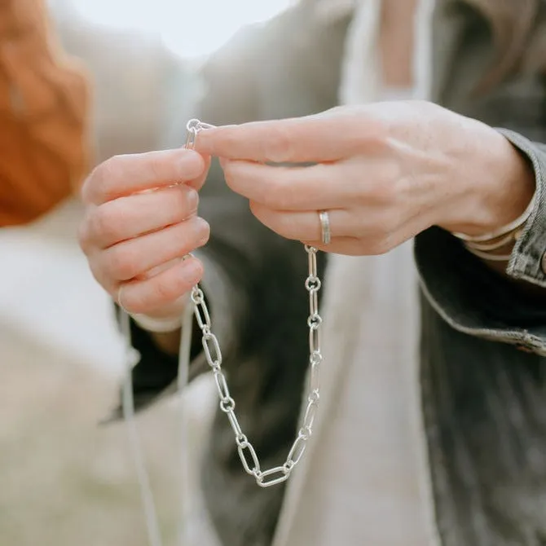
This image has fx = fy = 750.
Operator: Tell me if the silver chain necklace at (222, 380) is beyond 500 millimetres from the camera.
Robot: Nope
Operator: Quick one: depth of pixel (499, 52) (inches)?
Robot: About 18.8 inches
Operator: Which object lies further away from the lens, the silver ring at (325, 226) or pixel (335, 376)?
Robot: Pixel (335, 376)
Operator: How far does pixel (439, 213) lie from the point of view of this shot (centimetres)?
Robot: About 36.6 centimetres
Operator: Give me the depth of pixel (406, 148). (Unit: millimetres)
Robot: About 343 millimetres
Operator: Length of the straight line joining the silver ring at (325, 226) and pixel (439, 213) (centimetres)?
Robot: About 6.0 centimetres
